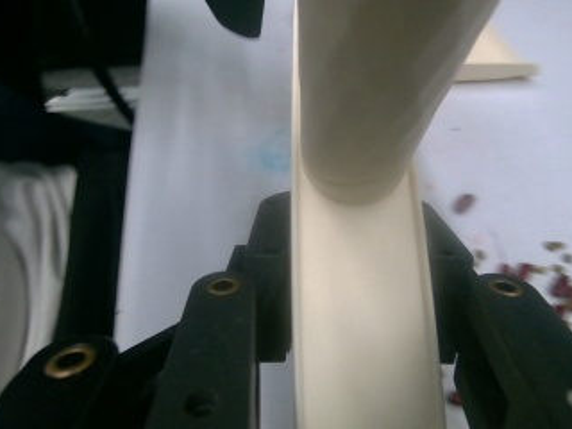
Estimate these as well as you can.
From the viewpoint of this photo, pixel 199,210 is 23 cm away.
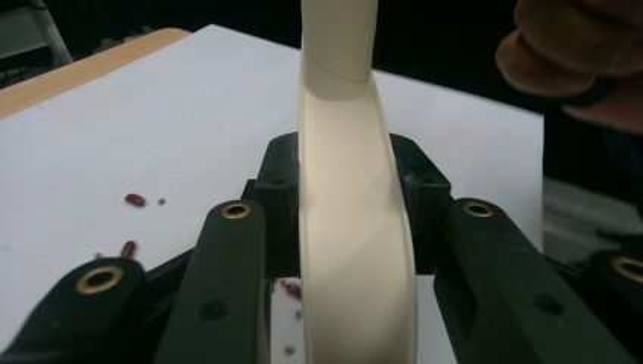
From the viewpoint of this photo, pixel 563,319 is 5 cm away.
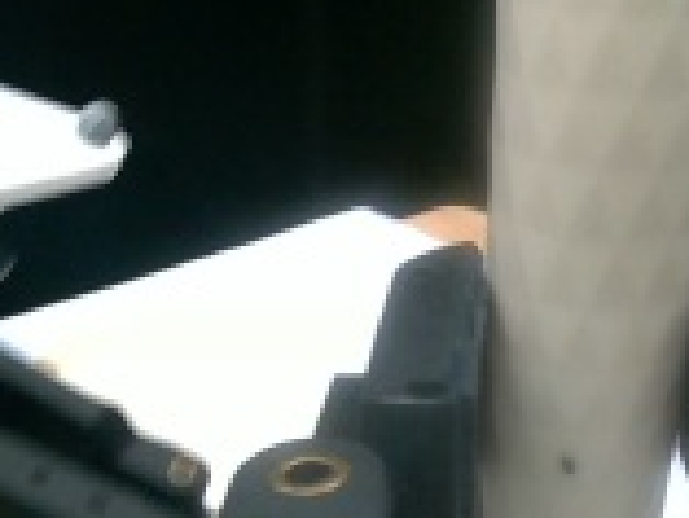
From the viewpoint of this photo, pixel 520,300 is 9 cm away.
